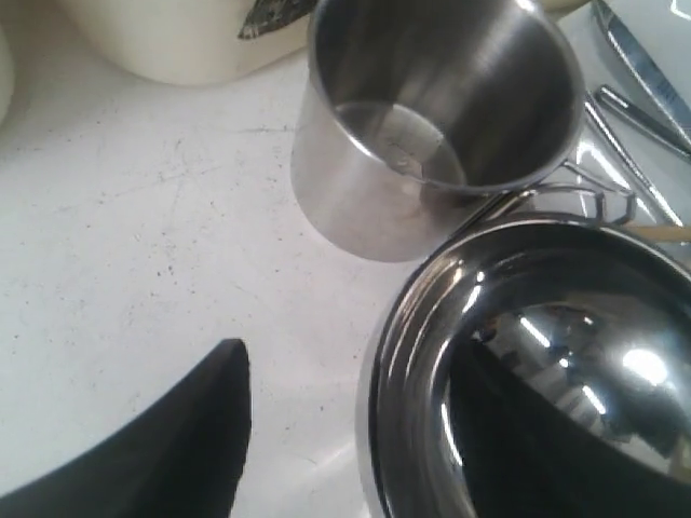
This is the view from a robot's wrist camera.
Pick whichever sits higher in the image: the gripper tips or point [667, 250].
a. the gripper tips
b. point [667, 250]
b.
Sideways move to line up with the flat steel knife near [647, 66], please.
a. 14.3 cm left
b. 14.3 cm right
b.
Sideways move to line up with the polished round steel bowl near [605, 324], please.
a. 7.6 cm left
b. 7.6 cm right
b.
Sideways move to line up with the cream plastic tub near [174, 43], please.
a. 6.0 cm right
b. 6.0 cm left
b.
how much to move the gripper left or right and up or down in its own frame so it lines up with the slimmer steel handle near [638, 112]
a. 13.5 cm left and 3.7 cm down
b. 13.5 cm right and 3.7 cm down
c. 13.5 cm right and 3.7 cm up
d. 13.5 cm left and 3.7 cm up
c.
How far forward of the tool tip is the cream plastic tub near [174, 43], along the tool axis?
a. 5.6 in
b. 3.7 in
b.
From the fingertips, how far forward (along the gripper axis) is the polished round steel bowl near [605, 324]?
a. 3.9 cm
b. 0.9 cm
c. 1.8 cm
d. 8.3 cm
a.
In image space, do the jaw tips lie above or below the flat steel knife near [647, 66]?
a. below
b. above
a.
